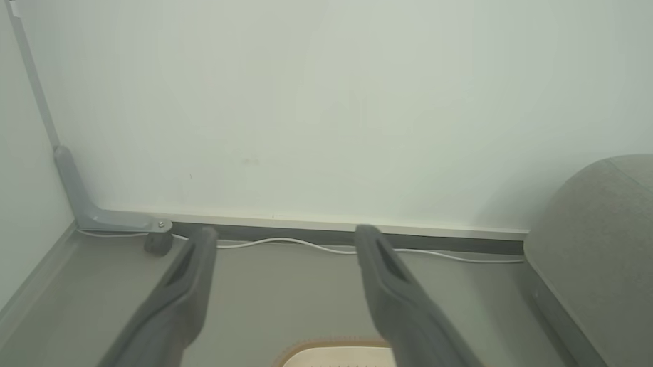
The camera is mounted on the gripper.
Which is further into the scene, point (213, 325) or point (496, 164)?

point (496, 164)

Say the depth of point (218, 50). In mm, please.

620

How far is point (335, 109) from me, looking through this camera? In mm, please.

693

